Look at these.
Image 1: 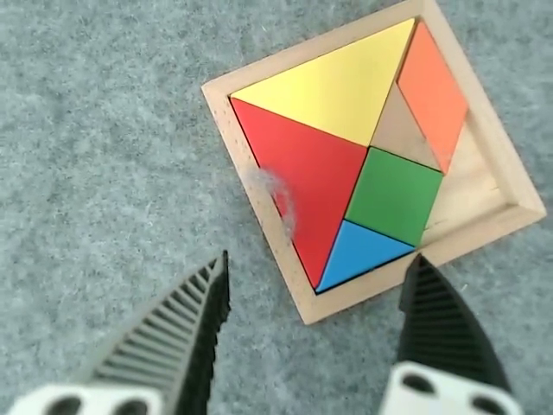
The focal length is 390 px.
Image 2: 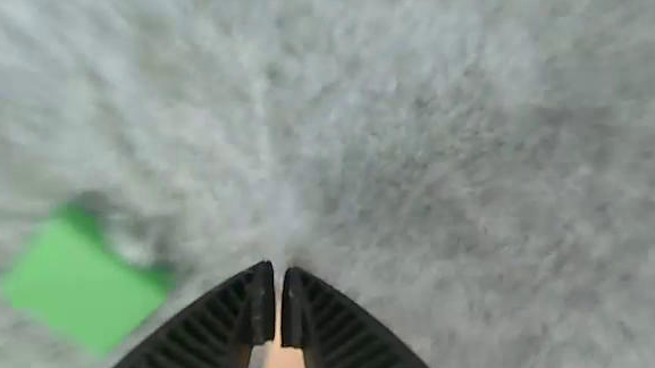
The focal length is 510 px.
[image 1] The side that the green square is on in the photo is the right.
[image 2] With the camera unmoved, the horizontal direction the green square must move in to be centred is right.
